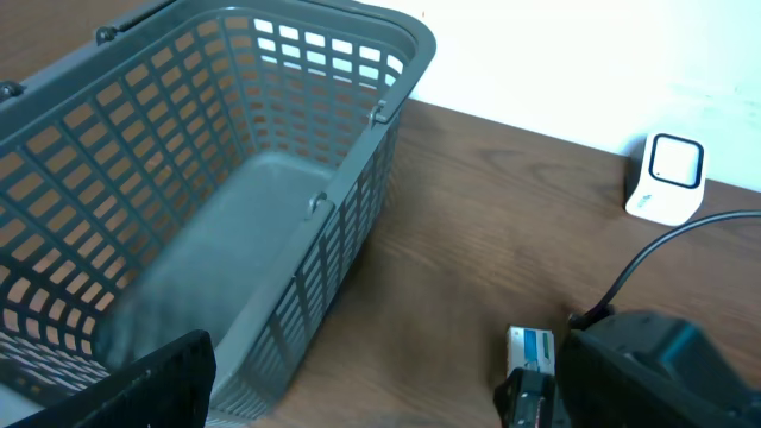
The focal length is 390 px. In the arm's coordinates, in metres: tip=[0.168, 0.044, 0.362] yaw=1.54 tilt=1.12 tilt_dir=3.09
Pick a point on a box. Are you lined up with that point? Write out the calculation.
Box: at (530, 348)
Spot straight below the gripper: below the image
Error right in the image ≈ 0.191 m
Error up in the image ≈ 0.122 m
Image right, in the arm's axes = (cos(yaw), sin(yaw)) = (cos(1.54), sin(1.54)) = (0.031, 1.000)
Image up, in the arm's axes = (-sin(yaw), cos(yaw)) = (-1.000, 0.031)
Move = error right × image right + error up × image up = 0.191 × (0.031, 1.000) + 0.122 × (-1.000, 0.031) = (-0.116, 0.195) m
Goal = tip + move = (0.168, 0.044) + (-0.116, 0.195) = (0.052, 0.239) m
Distance to move = √((-0.116)² + 0.195²) = 0.227 m
Lined up (within 0.02 m)? 0.227 ≥ 0.02, so no
